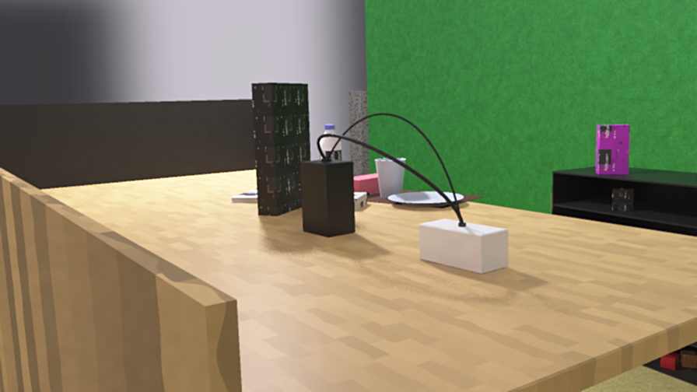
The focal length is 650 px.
(1) The spot at (237, 239) — depth (m)? Return JSON.
Solution: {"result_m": 1.20}
(2) From the camera, how far is the box at (280, 145) (m)? Return JSON.
Solution: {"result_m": 1.44}
(3) Quick one: depth of the cup at (390, 176) (m)? Return JSON.
Solution: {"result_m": 1.63}
